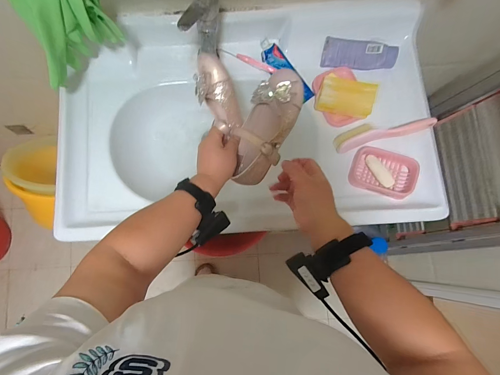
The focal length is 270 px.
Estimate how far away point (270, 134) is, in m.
0.434
